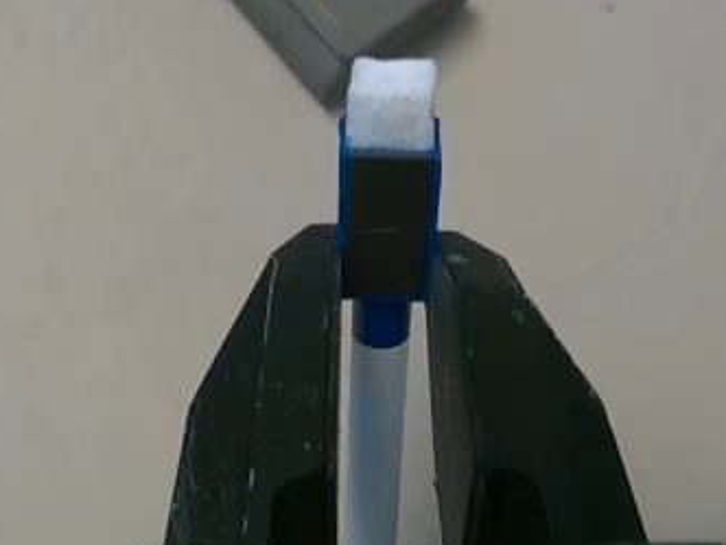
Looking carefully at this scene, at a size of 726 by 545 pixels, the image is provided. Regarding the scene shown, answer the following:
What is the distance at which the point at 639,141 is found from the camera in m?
0.269

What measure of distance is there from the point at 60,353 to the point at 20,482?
0.034 meters

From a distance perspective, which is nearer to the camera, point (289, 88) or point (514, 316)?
point (514, 316)

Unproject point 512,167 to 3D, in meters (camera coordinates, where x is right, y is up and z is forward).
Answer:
(0.045, 0.032, 0.261)

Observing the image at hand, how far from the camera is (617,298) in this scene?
0.847ft

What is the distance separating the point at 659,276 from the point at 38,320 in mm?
180

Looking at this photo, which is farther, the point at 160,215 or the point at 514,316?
the point at 160,215

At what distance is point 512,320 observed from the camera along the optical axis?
4.06 inches

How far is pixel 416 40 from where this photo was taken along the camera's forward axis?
0.253 meters

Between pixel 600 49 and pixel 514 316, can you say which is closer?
pixel 514 316

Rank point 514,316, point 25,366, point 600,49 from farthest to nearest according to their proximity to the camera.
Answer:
point 600,49 → point 25,366 → point 514,316

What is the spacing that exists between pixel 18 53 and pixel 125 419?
4.43 inches

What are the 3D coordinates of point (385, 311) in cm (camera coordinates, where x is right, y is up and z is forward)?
(0.3, -0.5, 12.4)

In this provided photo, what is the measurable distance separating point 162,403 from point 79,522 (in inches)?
1.43

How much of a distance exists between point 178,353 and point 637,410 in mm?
130

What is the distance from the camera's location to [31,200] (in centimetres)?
23.6

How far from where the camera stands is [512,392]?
9.2 centimetres

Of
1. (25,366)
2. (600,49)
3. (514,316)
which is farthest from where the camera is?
(600,49)

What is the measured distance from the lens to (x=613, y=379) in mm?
253

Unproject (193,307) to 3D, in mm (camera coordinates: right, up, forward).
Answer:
(-47, -9, 238)

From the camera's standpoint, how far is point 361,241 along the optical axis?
11.5 centimetres

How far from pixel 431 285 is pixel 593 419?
0.121ft

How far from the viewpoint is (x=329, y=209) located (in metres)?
0.250
